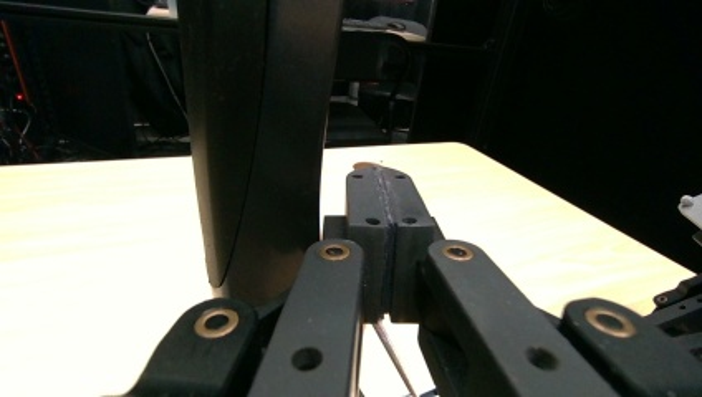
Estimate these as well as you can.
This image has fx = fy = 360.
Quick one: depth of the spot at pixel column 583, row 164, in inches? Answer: Around 43.2in.
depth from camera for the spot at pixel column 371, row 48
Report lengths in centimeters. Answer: 119.3cm, roughly.
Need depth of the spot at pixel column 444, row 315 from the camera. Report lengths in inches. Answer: 2.7in from the camera.
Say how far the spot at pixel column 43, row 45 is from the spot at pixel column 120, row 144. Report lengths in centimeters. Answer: They're about 45.8cm apart.
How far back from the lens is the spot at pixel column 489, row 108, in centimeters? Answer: It's about 141.6cm away.
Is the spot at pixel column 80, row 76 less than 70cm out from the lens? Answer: no
